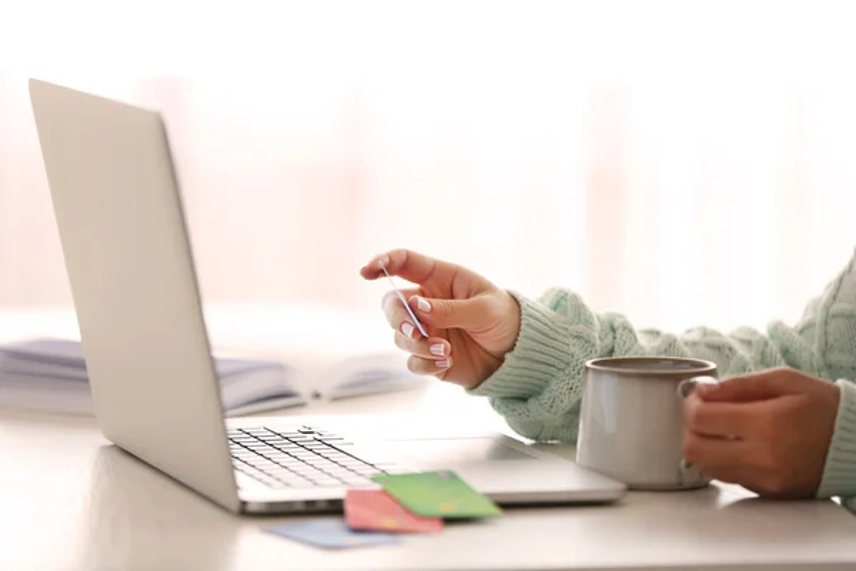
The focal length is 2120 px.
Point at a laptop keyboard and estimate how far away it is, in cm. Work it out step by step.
Pixel: (304, 458)
Endpoints: (230, 450), (407, 470)
Size in the image = √((407 − 230)² + (470 − 450)²) = 178 px
Actual size ≈ 11.9 cm
Depth = focal length × actual size ÷ size in the image = 2120 × 11.9 ÷ 178 = 141.7 cm
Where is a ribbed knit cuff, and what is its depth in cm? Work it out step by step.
Pixel: (531, 354)
Endpoints: (504, 397), (557, 314)
Size in the image = √((557 − 504)² + (397 − 314)²) = 98 px
Actual size ≈ 7.3 cm
Depth = focal length × actual size ÷ size in the image = 2120 × 7.3 ÷ 98 = 157.9 cm
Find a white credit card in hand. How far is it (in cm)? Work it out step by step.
Pixel: (404, 303)
Endpoints: (381, 261), (425, 336)
Size in the image = √((425 − 381)² + (336 − 261)²) = 87 px
Actual size ≈ 6.2 cm
Depth = focal length × actual size ÷ size in the image = 2120 × 6.2 ÷ 87 = 151.1 cm
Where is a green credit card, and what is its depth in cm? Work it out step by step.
Pixel: (437, 494)
Endpoints: (373, 478), (501, 510)
Size in the image = √((501 − 373)² + (510 − 478)²) = 132 px
Actual size ≈ 8.1 cm
Depth = focal length × actual size ÷ size in the image = 2120 × 8.1 ÷ 132 = 130.1 cm
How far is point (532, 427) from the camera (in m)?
1.58
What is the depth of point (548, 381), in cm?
158.7
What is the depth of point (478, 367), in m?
1.60
